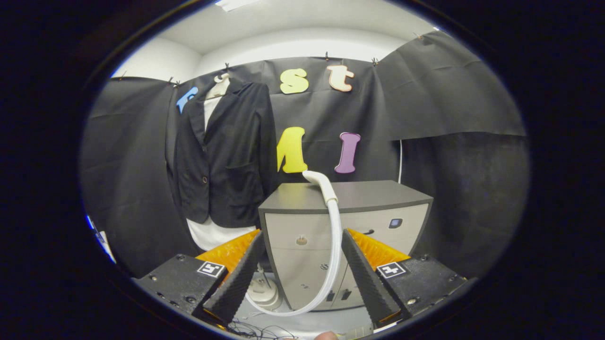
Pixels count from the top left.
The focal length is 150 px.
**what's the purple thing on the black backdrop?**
a letter-shaped cutout

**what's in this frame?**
A wide-angle gripper view of a room corner draped in black fabric, with hanging clothes, a cabinet, a white hose and colorful letter cutouts.

**For this image, is the camera closer to the white shirt at (210,234) or not, when compared with point (399,87)?**
Yes.

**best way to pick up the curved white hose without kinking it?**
grip gently near its rigid end

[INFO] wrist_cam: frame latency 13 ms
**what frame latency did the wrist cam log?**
The wrist cam logged a frame latency of 13 ms.

